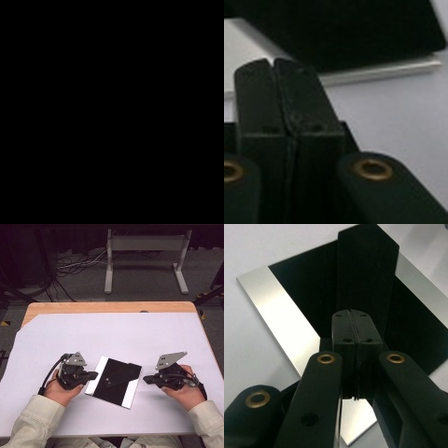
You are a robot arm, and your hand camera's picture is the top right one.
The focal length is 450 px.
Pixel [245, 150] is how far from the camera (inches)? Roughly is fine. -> Approx. 3 in
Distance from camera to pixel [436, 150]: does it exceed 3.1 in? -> Yes
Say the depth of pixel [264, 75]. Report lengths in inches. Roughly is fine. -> Approx. 4 in
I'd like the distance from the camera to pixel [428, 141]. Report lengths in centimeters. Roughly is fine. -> Approx. 16 cm
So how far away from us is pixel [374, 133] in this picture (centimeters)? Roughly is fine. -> Approx. 16 cm
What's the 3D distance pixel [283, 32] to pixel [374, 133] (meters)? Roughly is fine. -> Approx. 0.05 m
